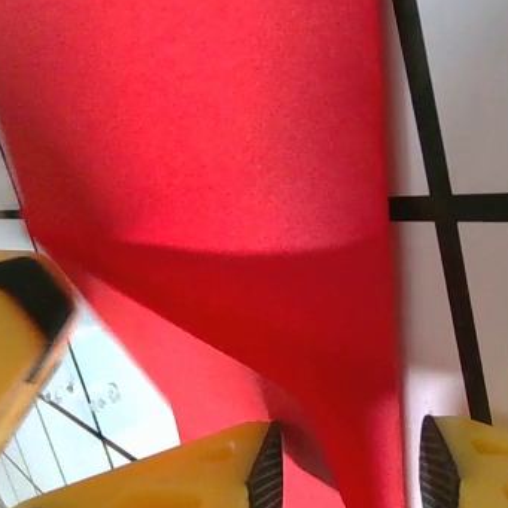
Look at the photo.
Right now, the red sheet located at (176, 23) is 7.9 centimetres from the gripper tips.
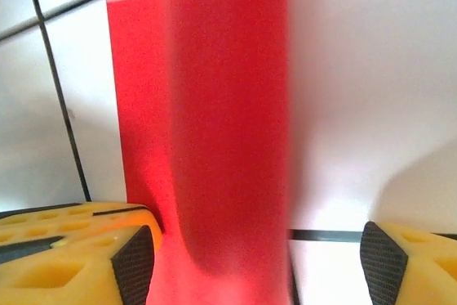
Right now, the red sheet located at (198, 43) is 5.8 centimetres from the gripper tips.
